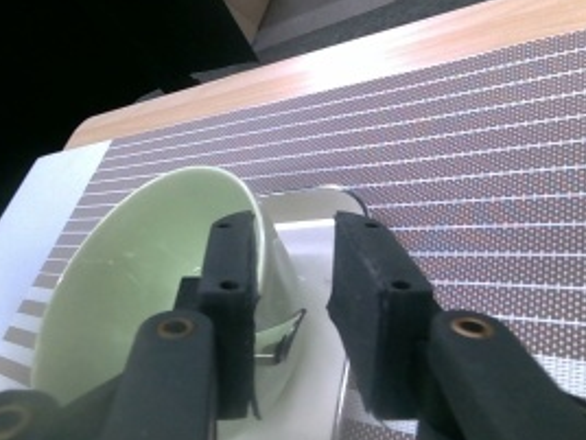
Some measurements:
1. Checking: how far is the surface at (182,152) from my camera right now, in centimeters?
Depth: 35.2 cm.
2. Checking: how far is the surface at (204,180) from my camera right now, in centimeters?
Depth: 20.4 cm.
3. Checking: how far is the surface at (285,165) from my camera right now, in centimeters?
Depth: 28.2 cm.
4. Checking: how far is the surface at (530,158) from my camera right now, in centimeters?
Depth: 20.4 cm.
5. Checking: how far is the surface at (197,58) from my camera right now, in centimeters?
Depth: 145.0 cm.
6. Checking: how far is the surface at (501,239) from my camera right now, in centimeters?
Depth: 19.1 cm.
